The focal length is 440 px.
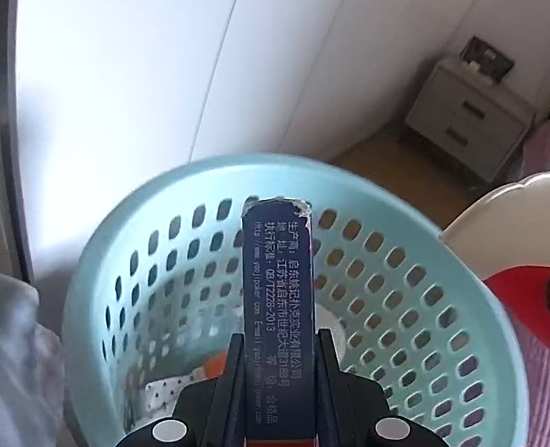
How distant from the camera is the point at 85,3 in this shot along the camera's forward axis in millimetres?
370

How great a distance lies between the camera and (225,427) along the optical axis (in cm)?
7.9

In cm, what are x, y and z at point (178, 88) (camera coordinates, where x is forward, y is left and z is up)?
(60.9, 14.1, 19.7)

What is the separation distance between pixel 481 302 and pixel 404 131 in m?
1.795

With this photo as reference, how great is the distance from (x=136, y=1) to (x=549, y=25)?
1969mm

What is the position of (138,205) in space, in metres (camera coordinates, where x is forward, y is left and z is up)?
(0.219, 0.070, 0.010)

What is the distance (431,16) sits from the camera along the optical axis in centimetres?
142.0

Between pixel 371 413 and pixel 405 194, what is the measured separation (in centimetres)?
162.9

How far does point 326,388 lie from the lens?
93 millimetres

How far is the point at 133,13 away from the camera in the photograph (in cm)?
43.7

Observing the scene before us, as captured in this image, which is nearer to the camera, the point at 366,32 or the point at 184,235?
the point at 184,235

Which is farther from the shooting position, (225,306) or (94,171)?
(94,171)

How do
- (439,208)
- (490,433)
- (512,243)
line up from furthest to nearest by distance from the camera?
(439,208), (490,433), (512,243)

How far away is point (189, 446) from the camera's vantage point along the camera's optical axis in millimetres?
73

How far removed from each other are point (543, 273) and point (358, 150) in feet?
5.420

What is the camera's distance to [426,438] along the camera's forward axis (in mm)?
74

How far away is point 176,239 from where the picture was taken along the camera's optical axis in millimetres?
256

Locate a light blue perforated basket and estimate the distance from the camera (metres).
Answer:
(384, 265), 0.330 metres
